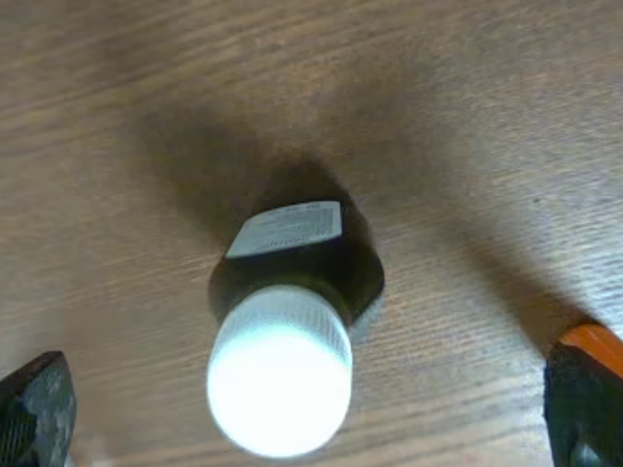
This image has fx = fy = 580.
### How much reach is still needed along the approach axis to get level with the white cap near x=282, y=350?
Around 1.9 cm

